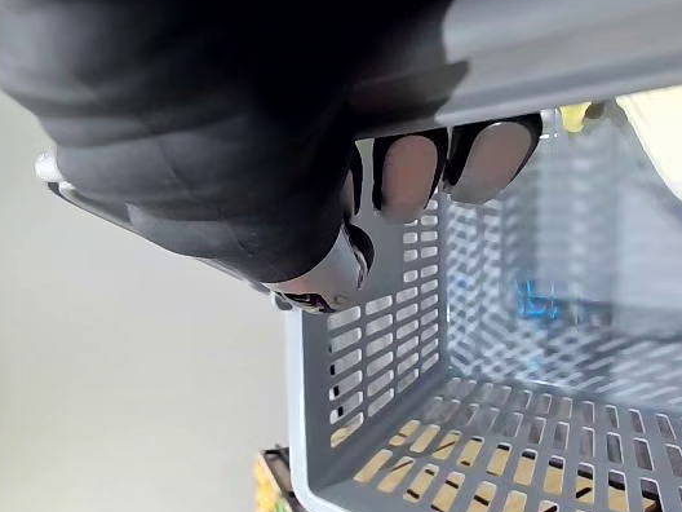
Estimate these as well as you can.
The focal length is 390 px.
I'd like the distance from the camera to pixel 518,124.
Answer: About 86 mm
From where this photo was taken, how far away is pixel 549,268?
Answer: About 314 mm
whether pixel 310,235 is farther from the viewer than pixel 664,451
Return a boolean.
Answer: False
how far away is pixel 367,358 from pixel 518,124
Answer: About 219 mm
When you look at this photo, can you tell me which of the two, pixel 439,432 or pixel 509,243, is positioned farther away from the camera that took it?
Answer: Pixel 509,243
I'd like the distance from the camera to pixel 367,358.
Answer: About 279 mm
